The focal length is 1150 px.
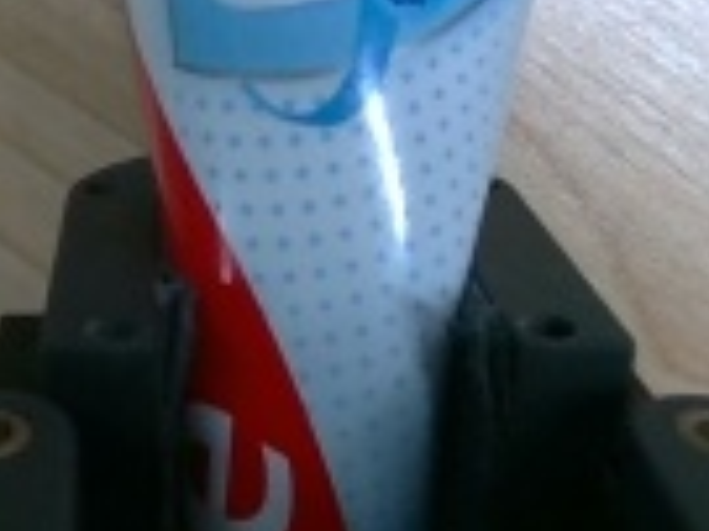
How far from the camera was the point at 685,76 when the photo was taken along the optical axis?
12.2 centimetres

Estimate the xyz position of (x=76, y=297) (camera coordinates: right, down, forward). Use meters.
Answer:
(-0.019, 0.002, 0.076)

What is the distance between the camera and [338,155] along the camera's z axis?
0.248ft

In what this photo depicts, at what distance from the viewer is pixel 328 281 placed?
0.08 meters

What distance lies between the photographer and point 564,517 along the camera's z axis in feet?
0.26

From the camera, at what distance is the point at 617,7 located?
0.394 ft

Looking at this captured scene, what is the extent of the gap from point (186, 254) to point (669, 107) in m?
0.06

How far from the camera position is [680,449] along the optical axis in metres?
0.07

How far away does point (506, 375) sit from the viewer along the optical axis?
7.6 cm

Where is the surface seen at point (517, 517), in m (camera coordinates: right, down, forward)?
(0.010, 0.016, 0.079)

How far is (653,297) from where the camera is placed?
12.7 cm

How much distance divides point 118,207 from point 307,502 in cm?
2.7

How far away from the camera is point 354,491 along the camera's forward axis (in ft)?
0.27

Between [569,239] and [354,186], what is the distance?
0.05 m

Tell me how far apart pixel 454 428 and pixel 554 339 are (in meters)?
0.01

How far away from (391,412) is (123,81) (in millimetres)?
53

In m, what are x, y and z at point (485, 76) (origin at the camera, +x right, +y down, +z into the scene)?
(0.009, -0.013, 0.078)
